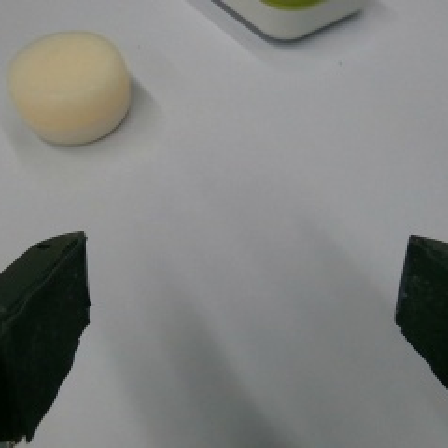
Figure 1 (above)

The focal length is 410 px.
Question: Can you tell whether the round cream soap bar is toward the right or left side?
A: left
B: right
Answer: A

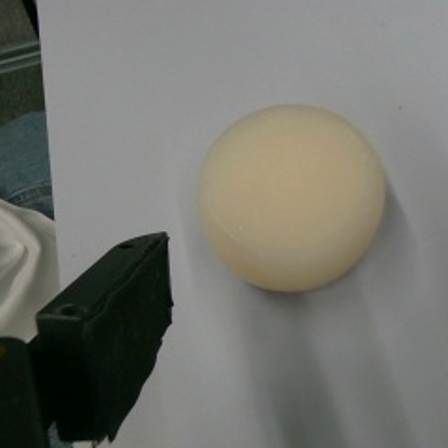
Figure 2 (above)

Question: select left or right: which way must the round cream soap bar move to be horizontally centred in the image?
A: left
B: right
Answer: A

